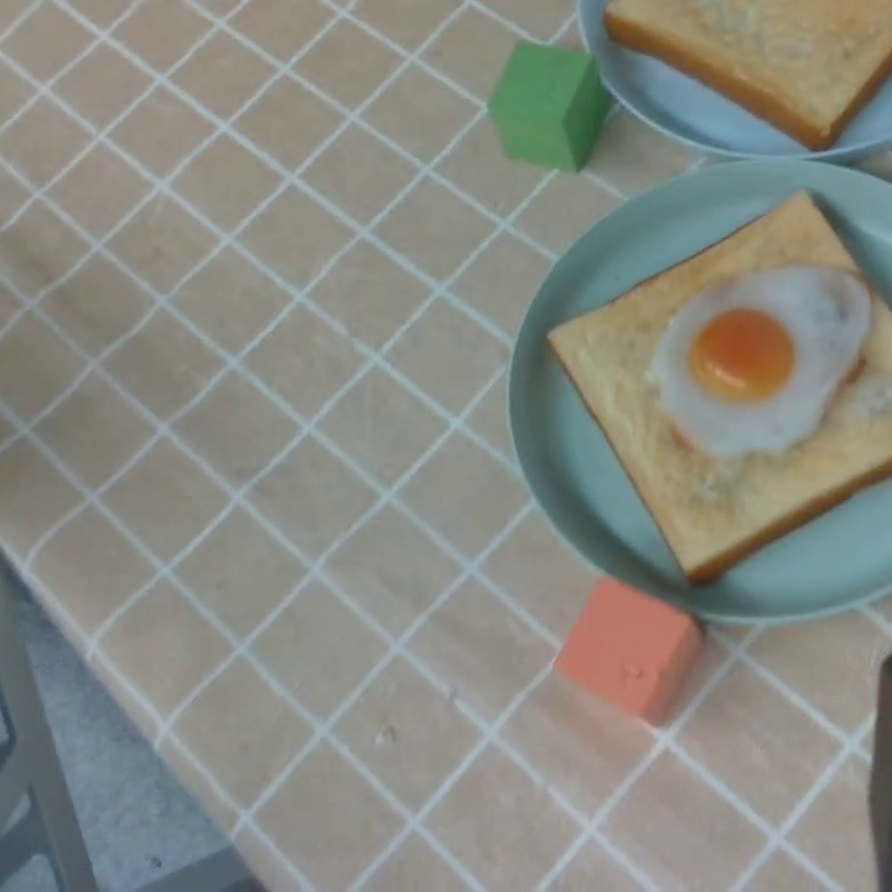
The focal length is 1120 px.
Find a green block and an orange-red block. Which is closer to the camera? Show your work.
Green block: at (549, 103), depth ≈ 45.1 cm
Orange-red block: at (632, 648), depth ≈ 36.5 cm
Depths: 36.5 < 45.1
Closer: orange-red block
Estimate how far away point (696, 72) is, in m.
0.474
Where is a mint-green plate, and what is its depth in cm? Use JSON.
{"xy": [869, 546], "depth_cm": 39.5}
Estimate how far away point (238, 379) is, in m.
0.470
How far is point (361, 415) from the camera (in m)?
0.453
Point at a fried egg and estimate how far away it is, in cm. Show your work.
Location: (758, 348)
Opposite edges: (657, 385), (863, 342)
Size in the image = √((863 − 657)² + (385 − 342)²) = 210 px
Actual size ≈ 7.5 cm
Distance from the camera = focal length × actual size ÷ size in the image = 1120 × 7.5 ÷ 210 = 40.0 cm
